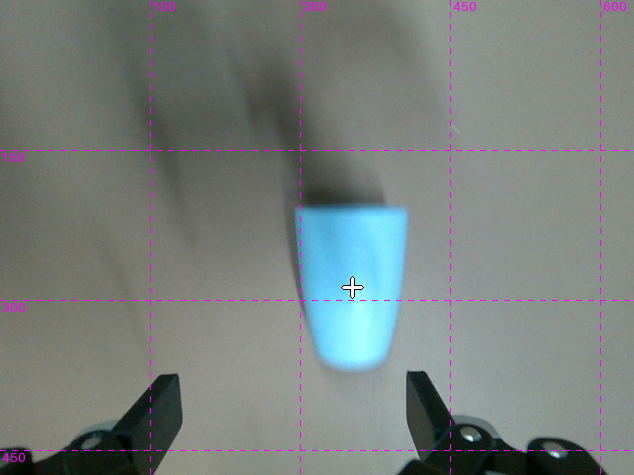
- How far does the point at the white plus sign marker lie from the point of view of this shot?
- The camera is 27.3 centimetres from the point at the white plus sign marker.
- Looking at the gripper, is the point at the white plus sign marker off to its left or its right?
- Right.
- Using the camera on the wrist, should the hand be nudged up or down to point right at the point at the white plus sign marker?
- Shift up, then it points at the point at the white plus sign marker.
